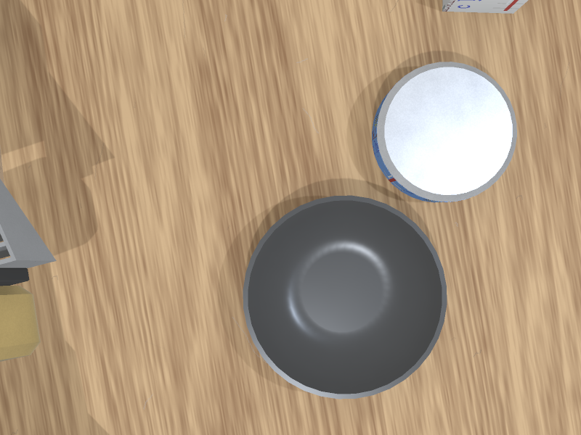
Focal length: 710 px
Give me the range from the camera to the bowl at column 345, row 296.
I'd estimate 45.6 centimeters.
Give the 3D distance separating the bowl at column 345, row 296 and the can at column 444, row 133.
Estimated: 12.1 centimeters.
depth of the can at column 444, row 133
I'd estimate 42.4 centimeters.
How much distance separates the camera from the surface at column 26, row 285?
Estimated at 46.0 centimeters.
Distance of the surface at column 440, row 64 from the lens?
The camera is 42.6 centimeters from the surface at column 440, row 64.
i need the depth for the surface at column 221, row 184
46.0 centimeters.
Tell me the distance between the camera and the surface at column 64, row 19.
About 45.9 centimeters from the camera.
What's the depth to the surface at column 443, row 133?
I'd say 42.4 centimeters.
